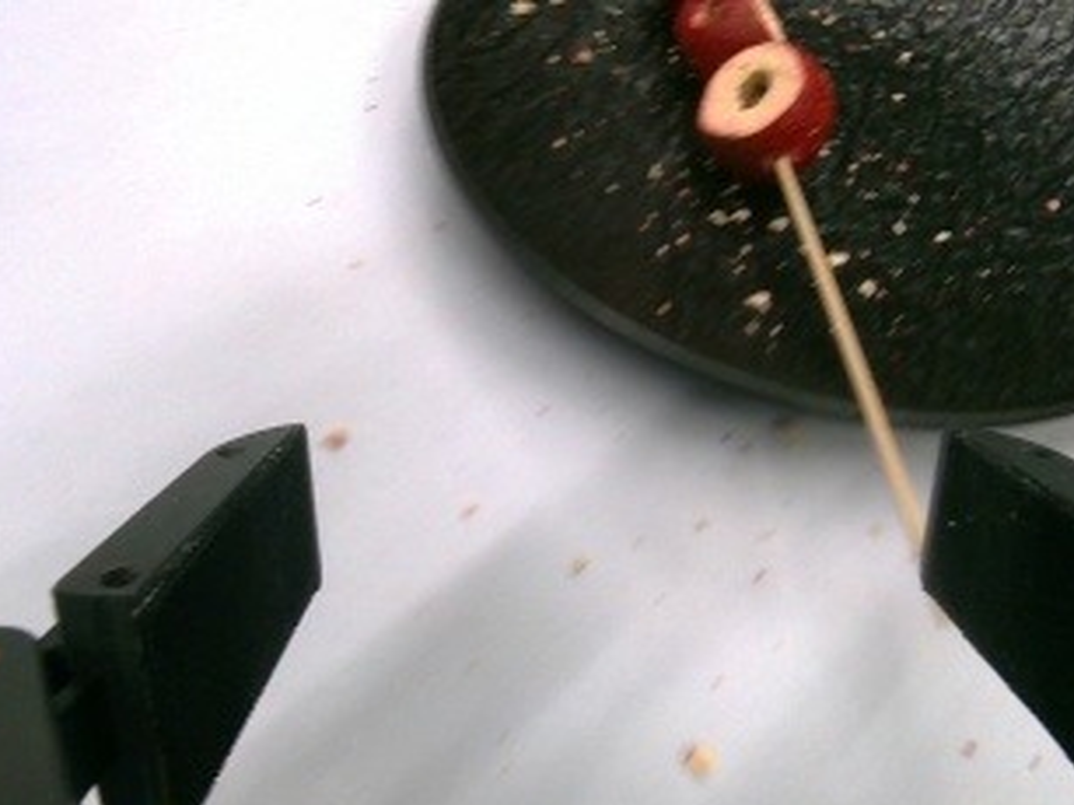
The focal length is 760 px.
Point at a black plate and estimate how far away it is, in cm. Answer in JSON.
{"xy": [1026, 194], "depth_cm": 19.7}
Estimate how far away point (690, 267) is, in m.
0.172
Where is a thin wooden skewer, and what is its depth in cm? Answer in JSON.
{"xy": [869, 404], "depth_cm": 14.5}
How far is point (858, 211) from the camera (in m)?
0.192
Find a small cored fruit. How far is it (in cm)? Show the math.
Pixel: (767, 110)
Edge pixels: (724, 66), (813, 155)
Span in pixels = √((813 − 724)² + (155 − 66)²) = 126 px
Physical span ≈ 3.1 cm
Depth = focal length × physical span ÷ span in pixels = 760 × 3.1 ÷ 126 = 18.7 cm
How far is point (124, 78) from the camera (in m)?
0.209
